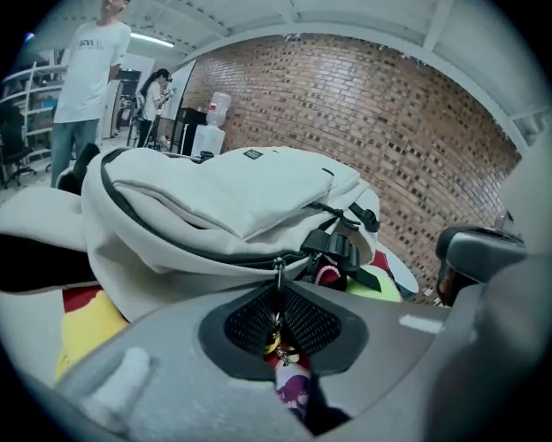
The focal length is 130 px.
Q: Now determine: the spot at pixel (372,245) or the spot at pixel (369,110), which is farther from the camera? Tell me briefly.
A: The spot at pixel (369,110), it's more distant.
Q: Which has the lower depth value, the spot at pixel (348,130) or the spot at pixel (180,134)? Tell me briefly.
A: The spot at pixel (348,130), by the look of it.
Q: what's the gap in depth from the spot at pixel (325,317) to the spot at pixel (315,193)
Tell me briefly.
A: I'd say 9.8 cm.
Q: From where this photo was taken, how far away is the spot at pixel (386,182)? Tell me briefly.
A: It's roughly 94.4 cm from the lens.
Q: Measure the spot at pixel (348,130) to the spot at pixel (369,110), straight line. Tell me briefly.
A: Straight line: 28.6 cm.
